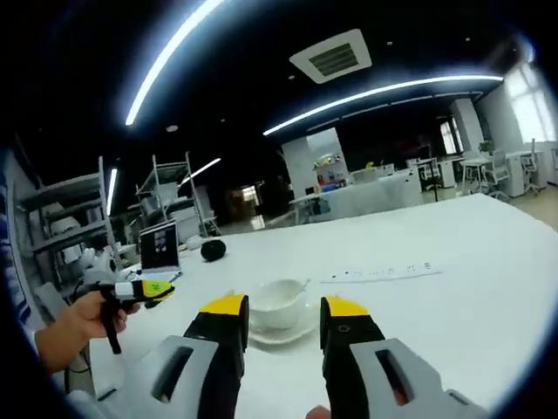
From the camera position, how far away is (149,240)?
787 mm

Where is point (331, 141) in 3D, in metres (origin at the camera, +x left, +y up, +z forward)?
(-1.081, 1.533, 3.822)

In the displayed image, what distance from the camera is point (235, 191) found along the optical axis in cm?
543.9

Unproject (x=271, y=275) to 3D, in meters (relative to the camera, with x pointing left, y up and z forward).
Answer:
(0.035, -0.195, 0.531)

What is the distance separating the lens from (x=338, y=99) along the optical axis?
10.237 ft

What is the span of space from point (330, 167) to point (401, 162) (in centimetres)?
232.6

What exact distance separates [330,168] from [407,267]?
374.7 centimetres

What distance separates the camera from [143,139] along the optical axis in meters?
2.46

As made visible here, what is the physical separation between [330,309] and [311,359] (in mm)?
191

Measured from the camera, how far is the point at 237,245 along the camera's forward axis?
3.375ft

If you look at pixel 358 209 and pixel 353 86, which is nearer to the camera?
pixel 358 209

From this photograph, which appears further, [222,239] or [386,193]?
[222,239]

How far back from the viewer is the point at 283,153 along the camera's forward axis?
569.3 centimetres

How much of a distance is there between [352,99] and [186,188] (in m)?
5.00

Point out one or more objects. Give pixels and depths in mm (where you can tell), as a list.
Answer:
- thin spoon [307,281]
- white worktop [453,288]
- long white strip [379,273]: 363 mm
- white ceramic coffee cup [277,302]
- round white saucer [281,333]: 258 mm

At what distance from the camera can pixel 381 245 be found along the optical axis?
500 mm

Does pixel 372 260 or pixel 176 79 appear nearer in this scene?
pixel 372 260

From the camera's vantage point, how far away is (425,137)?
11.992 feet
